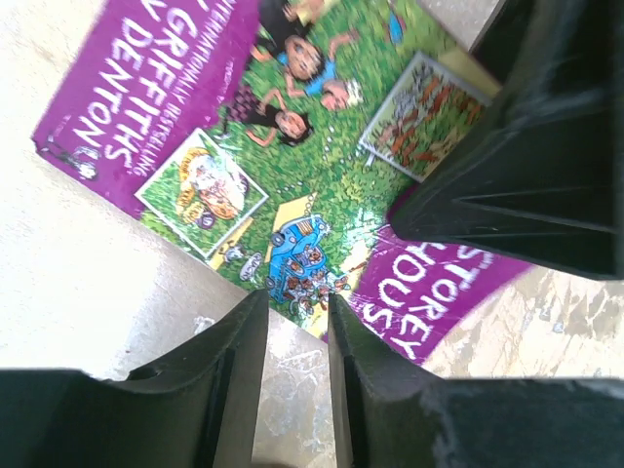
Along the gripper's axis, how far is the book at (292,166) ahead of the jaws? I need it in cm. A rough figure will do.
The book at (292,166): 4 cm.
